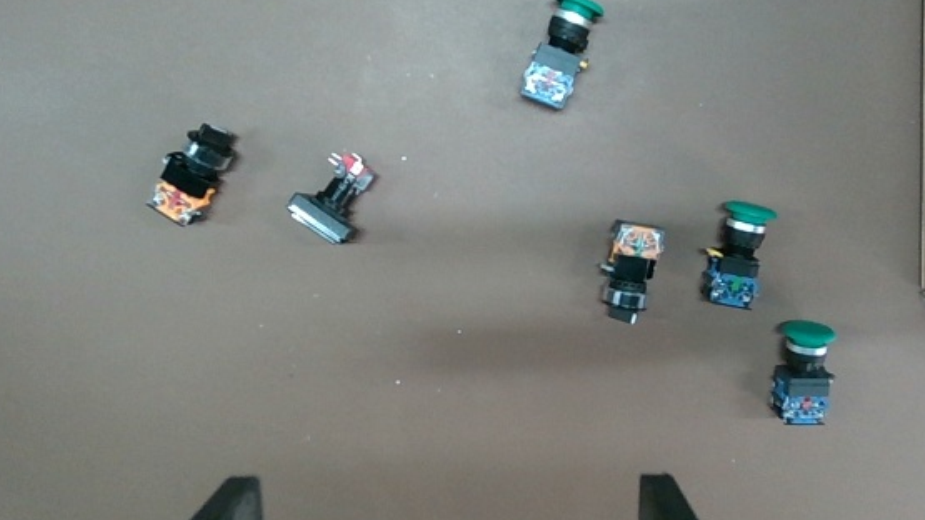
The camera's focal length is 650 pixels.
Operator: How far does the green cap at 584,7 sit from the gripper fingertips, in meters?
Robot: About 0.379 m.
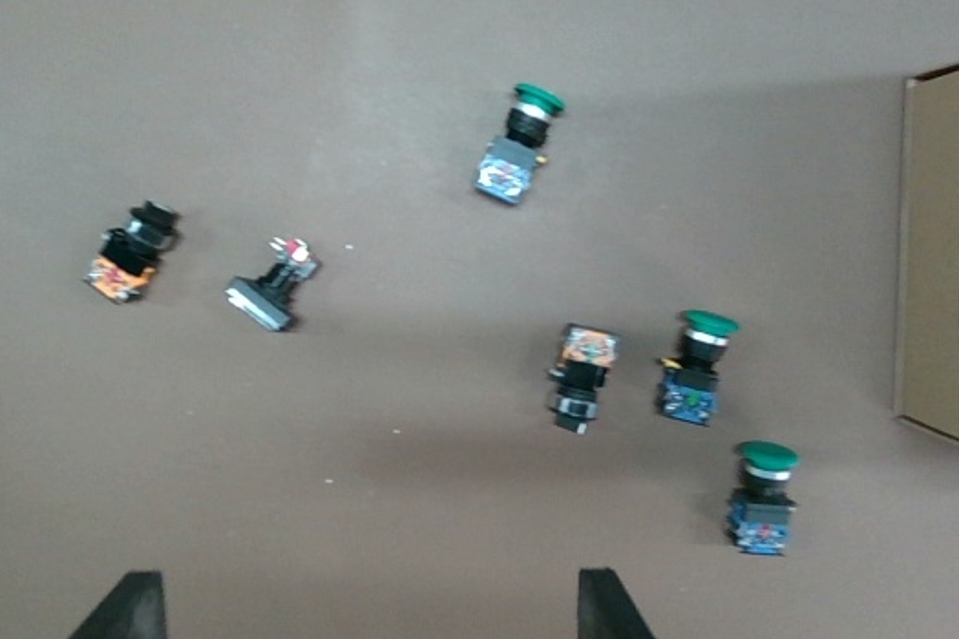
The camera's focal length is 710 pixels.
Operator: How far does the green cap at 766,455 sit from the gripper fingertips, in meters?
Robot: About 0.430 m.
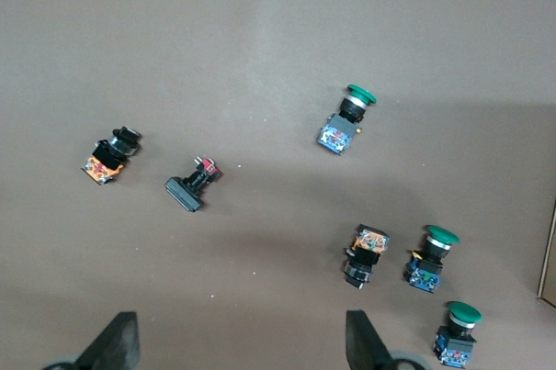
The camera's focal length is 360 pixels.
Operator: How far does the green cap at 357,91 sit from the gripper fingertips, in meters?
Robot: About 0.319 m.
